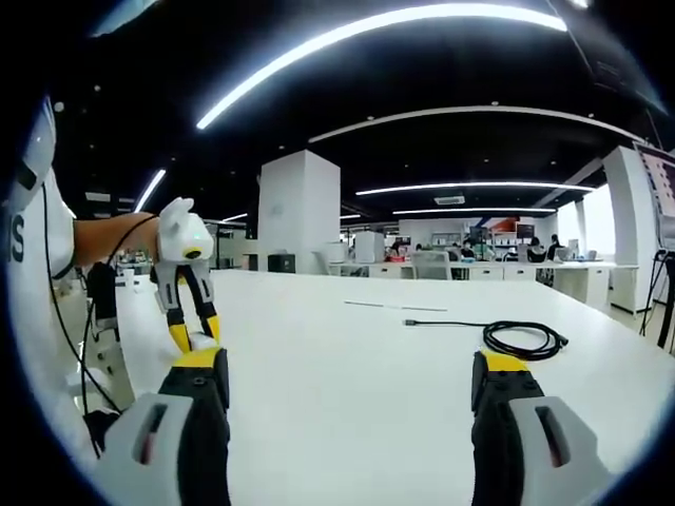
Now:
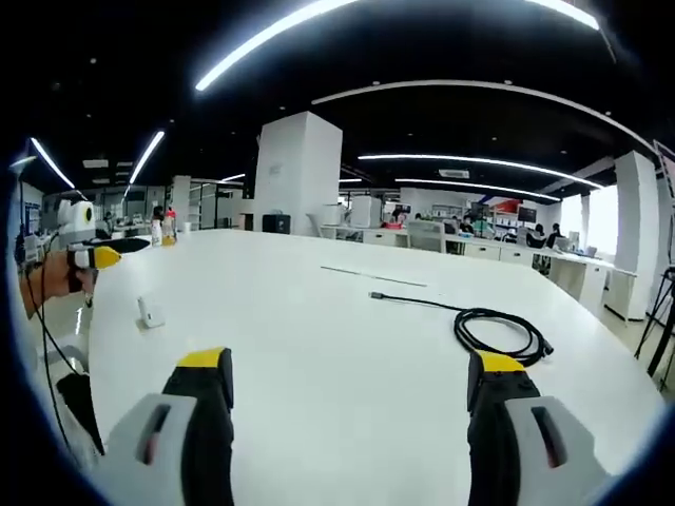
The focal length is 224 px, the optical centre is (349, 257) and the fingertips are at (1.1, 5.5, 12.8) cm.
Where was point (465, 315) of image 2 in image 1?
[489, 329]
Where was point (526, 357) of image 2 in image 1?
[547, 351]
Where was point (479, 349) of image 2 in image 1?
[508, 351]
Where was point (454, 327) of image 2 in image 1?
[484, 339]
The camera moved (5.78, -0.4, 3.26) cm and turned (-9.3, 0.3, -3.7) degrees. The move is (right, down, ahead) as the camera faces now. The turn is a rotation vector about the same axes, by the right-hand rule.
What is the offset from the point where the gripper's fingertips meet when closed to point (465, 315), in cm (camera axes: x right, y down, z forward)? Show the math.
Match in image 1: (489, 329)
Lens distortion: too large to triangulate
Depth by eye: about 31.4 cm
Right of the camera: about 18.6 cm
Down from the camera: about 9.3 cm
From the fingertips = (right, down, depth) - fingertips = (18.6, 9.3, 31.4) - (1.1, 5.5, 12.8) = (17.5, 3.8, 18.6) cm
Between the fingers? no
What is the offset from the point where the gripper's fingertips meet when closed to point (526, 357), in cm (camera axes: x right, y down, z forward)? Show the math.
Match in image 1: (547, 351)
Lens distortion: too large to triangulate
Depth by eye: about 18.4 cm
Right of the camera: about 21.4 cm
Down from the camera: about 12.1 cm
From the fingertips = (right, down, depth) - fingertips = (21.4, 12.1, 18.4) - (1.1, 5.5, 12.8) = (20.3, 6.6, 5.6) cm
Between the fingers? no
